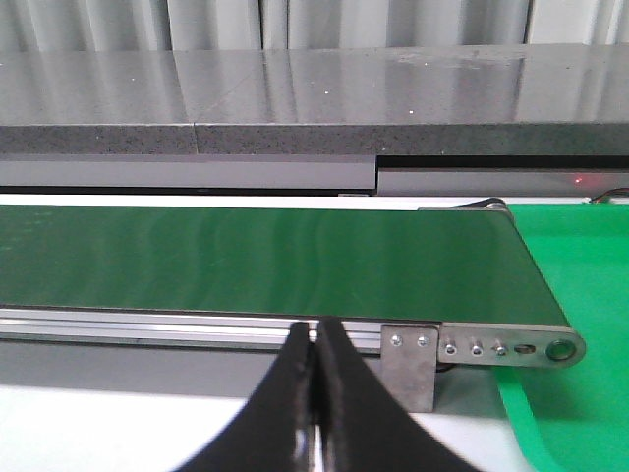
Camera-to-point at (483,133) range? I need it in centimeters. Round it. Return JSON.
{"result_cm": 56}
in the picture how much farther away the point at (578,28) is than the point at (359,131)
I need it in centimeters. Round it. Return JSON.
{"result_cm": 50}
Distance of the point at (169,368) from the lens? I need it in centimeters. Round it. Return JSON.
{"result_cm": 36}
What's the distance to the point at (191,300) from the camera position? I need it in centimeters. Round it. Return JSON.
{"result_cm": 32}
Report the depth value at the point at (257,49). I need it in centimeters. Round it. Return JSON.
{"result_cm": 117}
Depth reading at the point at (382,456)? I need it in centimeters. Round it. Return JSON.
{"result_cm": 6}
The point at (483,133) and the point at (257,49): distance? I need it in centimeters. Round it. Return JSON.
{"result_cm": 76}
